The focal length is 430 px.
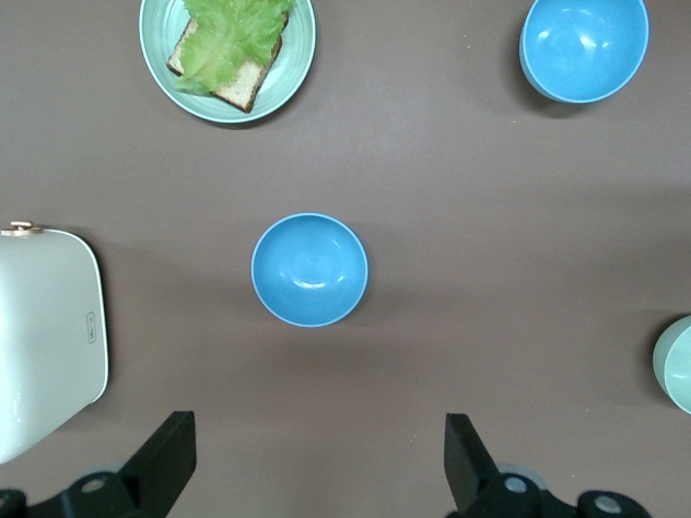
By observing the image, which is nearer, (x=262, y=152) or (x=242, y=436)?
(x=262, y=152)

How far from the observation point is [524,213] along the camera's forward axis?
52.6cm

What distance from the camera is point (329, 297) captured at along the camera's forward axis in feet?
1.730

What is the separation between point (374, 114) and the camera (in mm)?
509

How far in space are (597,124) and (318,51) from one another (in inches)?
13.63

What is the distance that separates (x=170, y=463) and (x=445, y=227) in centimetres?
45.1

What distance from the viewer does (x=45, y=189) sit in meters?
0.529

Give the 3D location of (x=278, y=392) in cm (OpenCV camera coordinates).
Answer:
(-9.1, 18.1, 56.9)

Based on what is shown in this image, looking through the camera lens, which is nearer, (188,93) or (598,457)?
(188,93)

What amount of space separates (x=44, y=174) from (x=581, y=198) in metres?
0.668

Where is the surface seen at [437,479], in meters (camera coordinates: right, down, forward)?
(0.130, 0.310, 0.588)

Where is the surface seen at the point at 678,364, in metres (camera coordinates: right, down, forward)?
(0.432, 0.137, 0.540)

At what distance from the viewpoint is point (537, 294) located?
21.38 inches

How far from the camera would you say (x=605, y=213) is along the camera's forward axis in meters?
0.525

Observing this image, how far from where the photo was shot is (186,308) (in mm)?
551

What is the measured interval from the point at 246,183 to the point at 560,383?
0.488 m

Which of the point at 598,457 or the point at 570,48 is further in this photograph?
the point at 598,457

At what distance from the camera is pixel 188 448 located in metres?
0.144

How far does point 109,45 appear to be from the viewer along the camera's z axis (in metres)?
0.500

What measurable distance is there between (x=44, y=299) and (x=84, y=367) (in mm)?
109

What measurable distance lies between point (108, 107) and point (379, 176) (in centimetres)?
33.8
